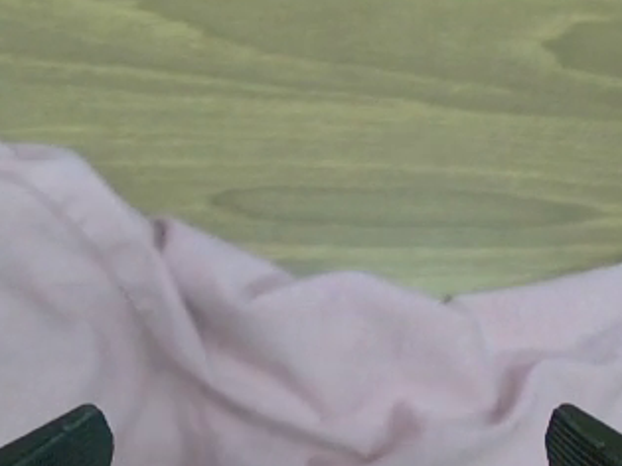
The depth of the spot at pixel <601, 441> is 117 mm.
In the real scene, the spot at pixel <370, 332> and the spot at pixel <601, 441> are separated by 124 mm, point to point.
The distance from the camera to the spot at pixel <370, 332> is 238 mm.
The spot at pixel <395, 145> appears at a camera distance of 286 mm.
Relative to the camera, the spot at pixel <291, 261> sits at a depth of 261 mm.
The straight-line distance between the spot at pixel <378, 413> and the spot at pixel <516, 378> is 52 mm.
